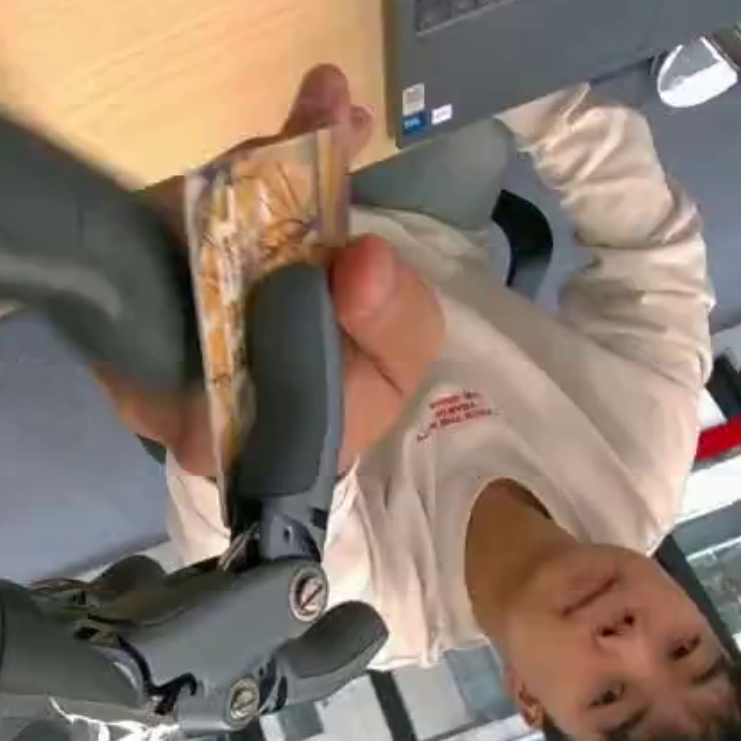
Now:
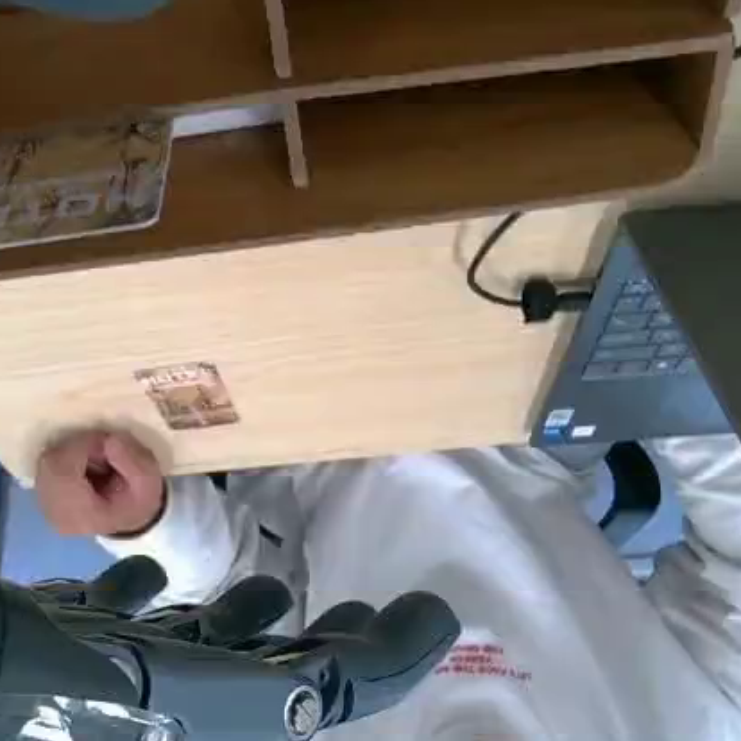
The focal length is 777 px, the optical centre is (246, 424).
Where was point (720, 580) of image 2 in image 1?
[620, 271]
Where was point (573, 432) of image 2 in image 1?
[433, 118]
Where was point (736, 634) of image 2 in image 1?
[651, 316]
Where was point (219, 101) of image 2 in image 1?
out of view
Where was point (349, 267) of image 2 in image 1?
out of view
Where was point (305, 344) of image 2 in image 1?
[138, 60]
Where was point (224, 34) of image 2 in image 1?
out of view
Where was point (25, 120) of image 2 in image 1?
out of view
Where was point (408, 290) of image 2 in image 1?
out of view
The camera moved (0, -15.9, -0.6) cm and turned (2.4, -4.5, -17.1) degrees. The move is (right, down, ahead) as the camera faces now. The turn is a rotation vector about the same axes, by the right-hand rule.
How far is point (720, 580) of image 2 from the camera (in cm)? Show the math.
Match in image 1: (620, 271)
Lens distortion: small
With the camera's turn undone = (620, 271) rotated by (-2.4, 4.5, 17.1) degrees = (721, 428)
Shift in y = 428 - 580 = -152 px
Pixels from centre = 428 - 424 = 4 px
Depth = (focal length * move down - pixels from centre * move ahead) / shift = (777 * (-15.9) - 4 * (-0.6)) / (-152) = (-12354.3 - (-2.4)) / (-152) = -12351.9 / (-152) = 81.3 cm
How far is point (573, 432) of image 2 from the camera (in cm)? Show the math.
Match in image 1: (433, 118)
Lens distortion: small
With the camera's turn undone = (433, 118) rotated by (-2.4, 4.5, 17.1) degrees = (574, 225)
Shift in y = 225 - 432 = -207 px
Pixels from centre = 225 - 424 = -199 px
Depth = (focal length * move down - pixels from centre * move ahead) / shift = (777 * (-15.9) - (-199) * (-0.6)) / (-207) = (-12354.3 - 119.4) / (-207) = -12473.7 / (-207) = 60.3 cm
